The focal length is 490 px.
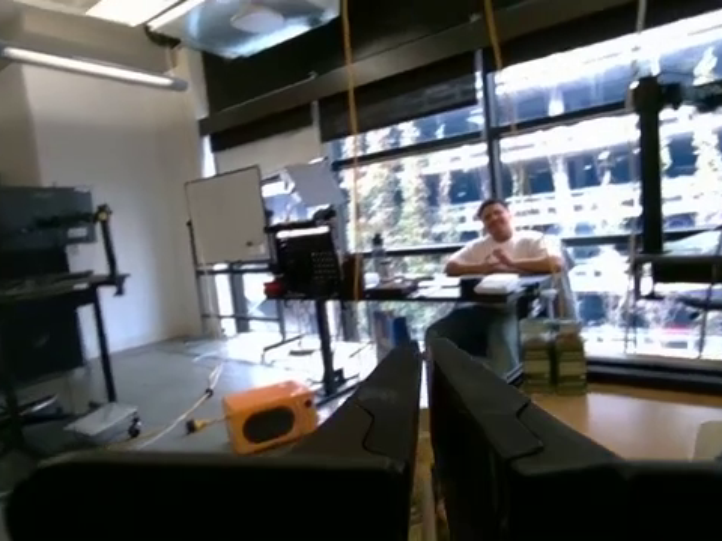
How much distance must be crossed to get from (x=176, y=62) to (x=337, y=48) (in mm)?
1715

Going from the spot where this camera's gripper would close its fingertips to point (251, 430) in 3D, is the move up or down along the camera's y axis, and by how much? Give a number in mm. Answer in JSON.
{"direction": "down", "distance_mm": 851}

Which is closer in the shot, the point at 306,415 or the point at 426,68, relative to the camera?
the point at 306,415

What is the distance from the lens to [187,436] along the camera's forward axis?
9.232 feet

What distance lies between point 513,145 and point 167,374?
3.169 m

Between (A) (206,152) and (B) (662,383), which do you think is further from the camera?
(A) (206,152)

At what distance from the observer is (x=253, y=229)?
11.281 feet

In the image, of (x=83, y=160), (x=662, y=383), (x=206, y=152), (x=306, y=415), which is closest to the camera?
(x=662, y=383)

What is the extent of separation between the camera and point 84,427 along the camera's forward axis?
2796 millimetres

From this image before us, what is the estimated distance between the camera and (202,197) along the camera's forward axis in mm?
3721

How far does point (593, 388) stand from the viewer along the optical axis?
70.0cm

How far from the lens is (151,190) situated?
4607mm

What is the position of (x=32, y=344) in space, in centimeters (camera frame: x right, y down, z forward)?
(-210.8, 47.9, 317.6)

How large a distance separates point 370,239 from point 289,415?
1.596 metres

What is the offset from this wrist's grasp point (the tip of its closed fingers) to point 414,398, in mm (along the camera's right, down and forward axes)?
(-6, -1, -35)

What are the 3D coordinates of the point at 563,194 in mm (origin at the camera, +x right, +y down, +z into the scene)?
(1315, -493, 3114)

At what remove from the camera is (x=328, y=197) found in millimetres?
3650

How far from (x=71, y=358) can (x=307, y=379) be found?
1623 mm

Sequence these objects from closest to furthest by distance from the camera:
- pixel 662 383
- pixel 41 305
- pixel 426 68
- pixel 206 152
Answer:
pixel 662 383 < pixel 41 305 < pixel 426 68 < pixel 206 152

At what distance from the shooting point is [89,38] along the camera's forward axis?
4047mm

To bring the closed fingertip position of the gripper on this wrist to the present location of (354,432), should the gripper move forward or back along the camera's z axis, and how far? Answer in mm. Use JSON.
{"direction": "back", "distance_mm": 45}

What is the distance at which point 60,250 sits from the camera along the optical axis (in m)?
2.987

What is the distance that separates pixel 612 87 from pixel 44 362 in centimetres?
401.6

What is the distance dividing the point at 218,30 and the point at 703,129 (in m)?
3.427

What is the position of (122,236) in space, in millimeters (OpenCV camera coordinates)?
(-2130, -302, 4428)

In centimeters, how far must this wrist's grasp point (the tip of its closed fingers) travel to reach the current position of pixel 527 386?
68.5
